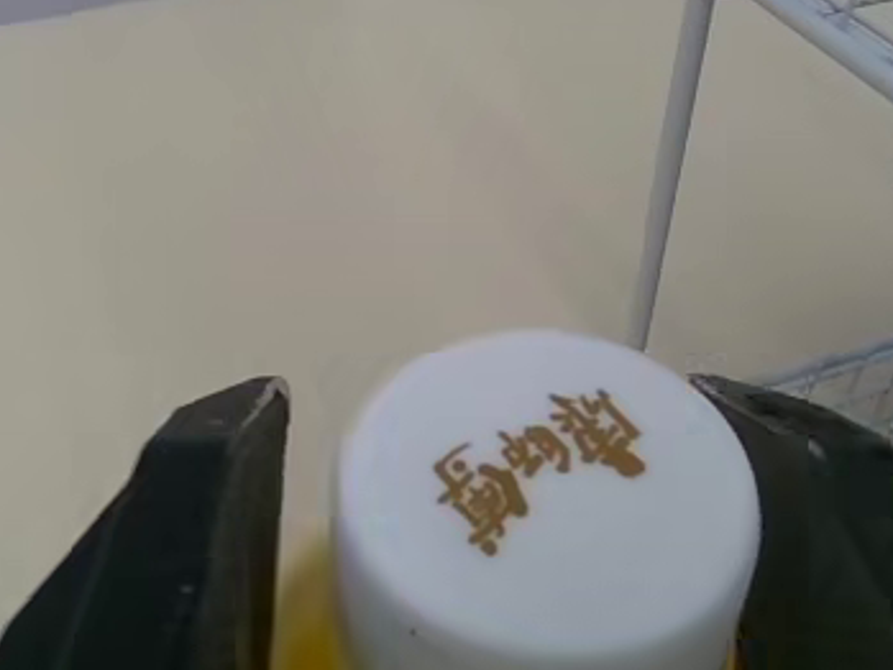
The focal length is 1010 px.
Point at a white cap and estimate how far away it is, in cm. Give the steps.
Pixel: (543, 530)
Endpoints: (336, 563), (753, 563)
Span in pixels = 753 - 336 = 417 px
Physical span: about 2.9 cm
Distance from the camera = focal length * physical span / span in pixels = 1010 * 2.9 / 417 = 7.0 cm
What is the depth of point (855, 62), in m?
0.149
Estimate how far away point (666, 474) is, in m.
0.072
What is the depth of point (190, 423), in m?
0.080
